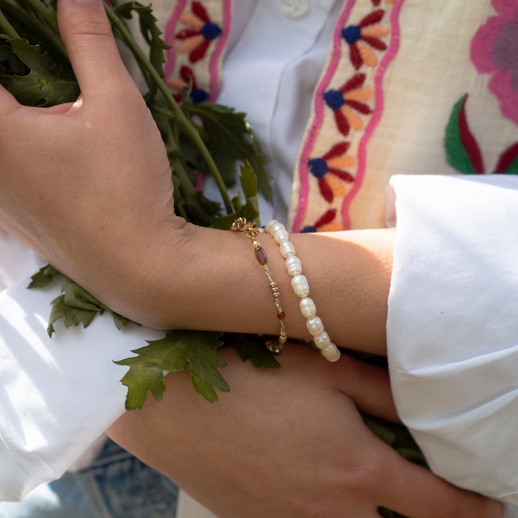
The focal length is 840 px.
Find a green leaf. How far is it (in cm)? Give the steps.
Pixel: (172, 362)
Opposite edges: (121, 379), (219, 355)
Span in pixels = √((219 - 121)² + (379 - 355)²) = 101 px
Actual span ≈ 4.4 cm
Distance = focal length × actual span / span in pixels = 840 × 4.4 / 101 = 36.6 cm
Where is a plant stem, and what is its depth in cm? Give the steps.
Pixel: (171, 103)
Opposite edges: (105, 5), (232, 211)
Span in pixels = √((232 - 105)² + (211 - 5)²) = 242 px
Actual span ≈ 11.2 cm
Distance = focal length × actual span / span in pixels = 840 × 11.2 / 242 = 38.9 cm
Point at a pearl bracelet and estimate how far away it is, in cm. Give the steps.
Pixel: (302, 291)
Opposite edges: (272, 219), (331, 360)
Span in pixels = √((331 - 272)² + (360 - 219)²) = 153 px
Actual span ≈ 6.8 cm
Distance = focal length × actual span / span in pixels = 840 × 6.8 / 153 = 37.3 cm
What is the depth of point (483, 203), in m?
0.38
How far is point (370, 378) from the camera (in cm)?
41.4
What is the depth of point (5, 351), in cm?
39.1
